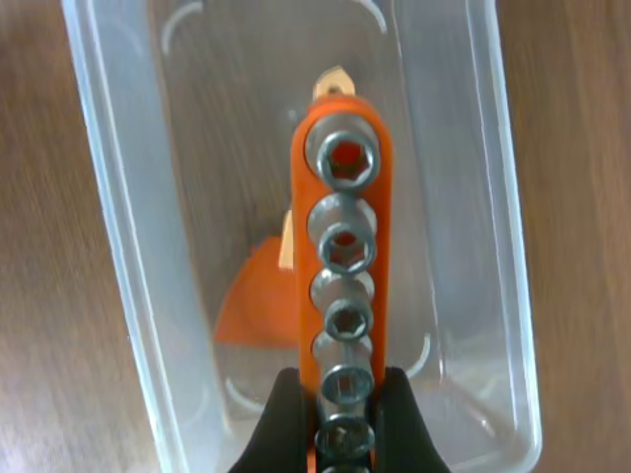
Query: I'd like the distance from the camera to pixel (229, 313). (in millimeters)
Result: 277 mm.
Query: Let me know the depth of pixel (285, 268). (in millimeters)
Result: 275 mm.
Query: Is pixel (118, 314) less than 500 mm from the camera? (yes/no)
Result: Yes.
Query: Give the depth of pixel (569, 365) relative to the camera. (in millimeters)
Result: 327 mm.
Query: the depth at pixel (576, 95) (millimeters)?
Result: 315 mm.
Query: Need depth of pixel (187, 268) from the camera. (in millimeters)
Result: 286 mm.
